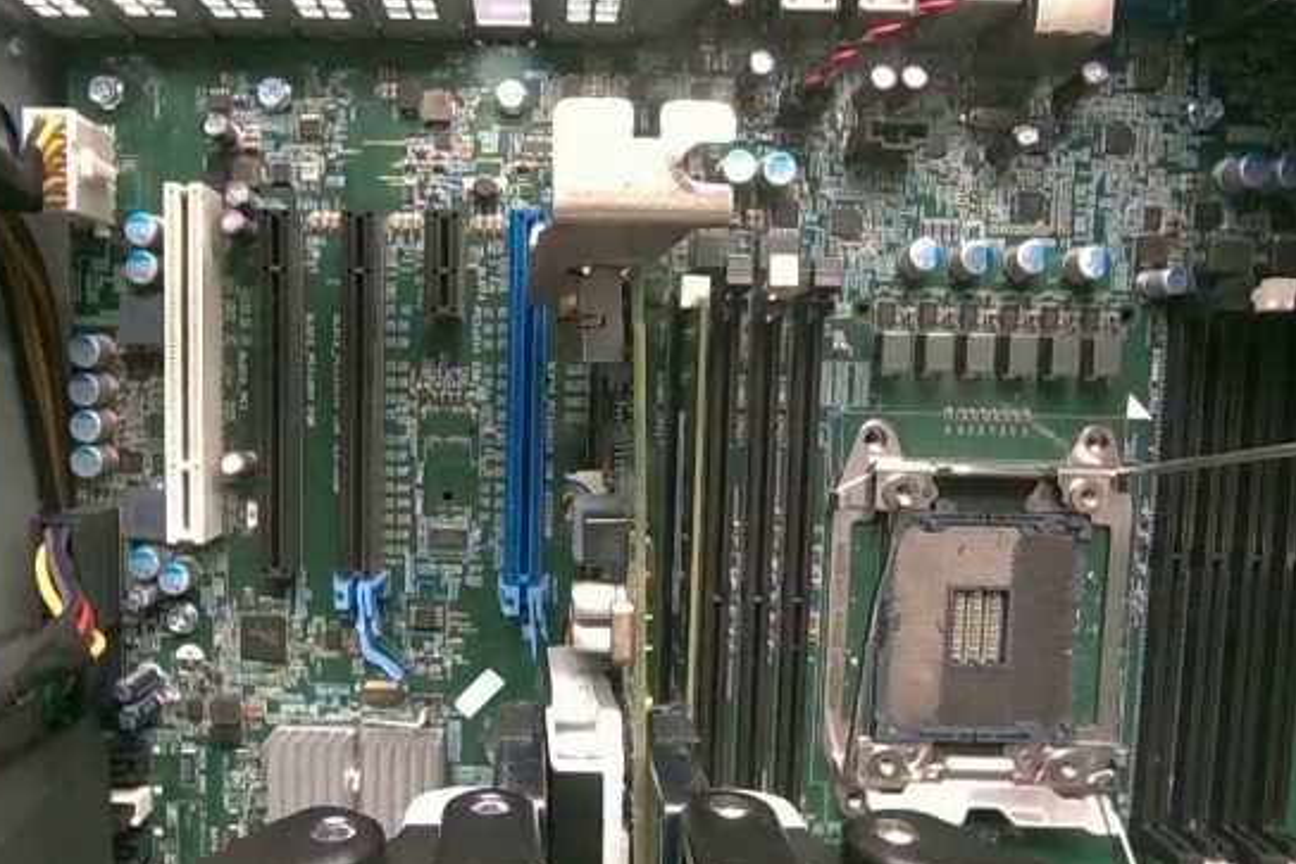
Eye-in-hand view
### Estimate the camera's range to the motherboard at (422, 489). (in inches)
around 9.3 in

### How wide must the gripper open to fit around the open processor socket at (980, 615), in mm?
around 77 mm

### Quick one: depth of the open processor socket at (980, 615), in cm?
around 23.7 cm

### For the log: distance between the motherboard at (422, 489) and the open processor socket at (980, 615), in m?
around 0.145 m

